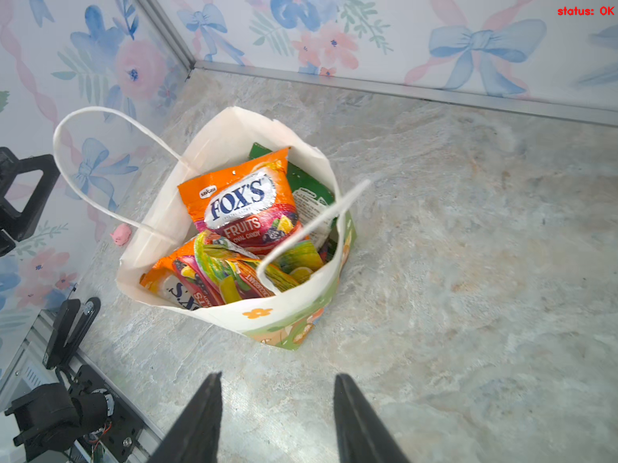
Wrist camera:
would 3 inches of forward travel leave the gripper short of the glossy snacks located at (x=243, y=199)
yes
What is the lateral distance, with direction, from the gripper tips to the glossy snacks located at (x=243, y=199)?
left: 1.3 inches
